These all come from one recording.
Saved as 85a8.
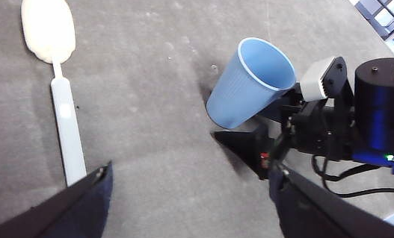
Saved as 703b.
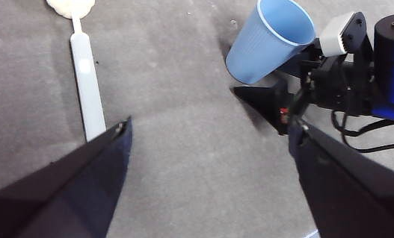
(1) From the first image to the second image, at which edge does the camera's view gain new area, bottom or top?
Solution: bottom
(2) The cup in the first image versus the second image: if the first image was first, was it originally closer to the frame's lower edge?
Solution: yes
